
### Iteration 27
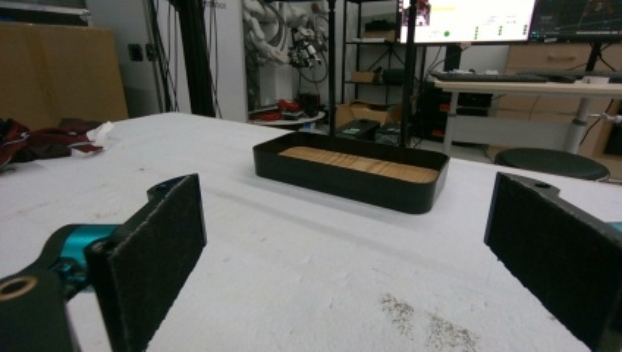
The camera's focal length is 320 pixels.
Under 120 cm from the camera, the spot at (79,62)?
no


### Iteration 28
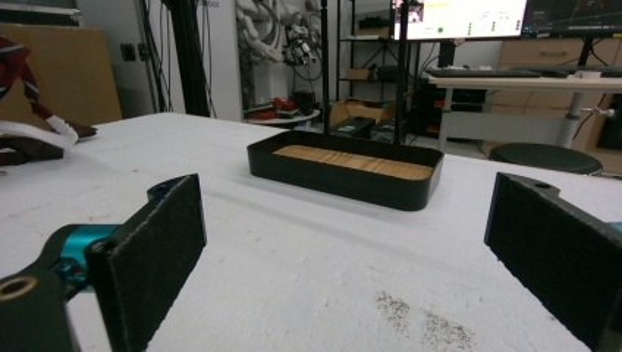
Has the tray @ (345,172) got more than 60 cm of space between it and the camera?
no

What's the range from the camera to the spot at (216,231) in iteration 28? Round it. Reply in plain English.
The spot at (216,231) in iteration 28 sits about 25 cm away.


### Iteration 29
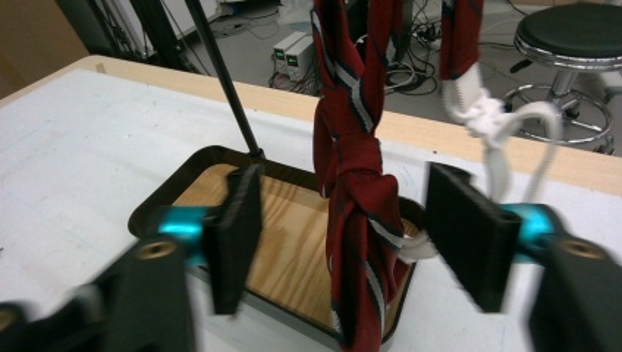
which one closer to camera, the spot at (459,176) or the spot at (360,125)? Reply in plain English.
I'd say the spot at (459,176).

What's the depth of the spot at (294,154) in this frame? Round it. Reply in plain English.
Depth: 30 cm.

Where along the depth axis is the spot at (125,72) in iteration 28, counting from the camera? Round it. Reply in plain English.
Roughly 213 cm from the viewpoint.


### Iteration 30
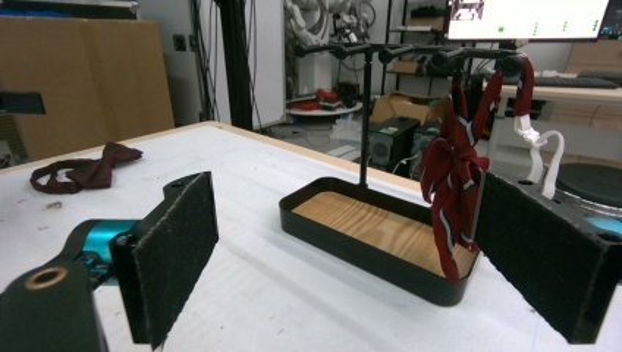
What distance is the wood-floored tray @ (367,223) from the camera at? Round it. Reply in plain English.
Maybe 35 cm.

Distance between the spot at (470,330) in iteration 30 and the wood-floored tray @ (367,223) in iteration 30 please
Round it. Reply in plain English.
~14 cm

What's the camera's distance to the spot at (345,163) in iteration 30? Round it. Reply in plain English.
About 57 cm from the camera.

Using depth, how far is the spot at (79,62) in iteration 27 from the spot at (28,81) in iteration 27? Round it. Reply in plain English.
Just about 24 cm.

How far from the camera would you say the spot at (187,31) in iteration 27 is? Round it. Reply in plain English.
Its depth is about 136 cm.

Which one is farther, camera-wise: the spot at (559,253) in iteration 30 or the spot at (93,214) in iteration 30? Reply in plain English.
The farther one is the spot at (93,214) in iteration 30.

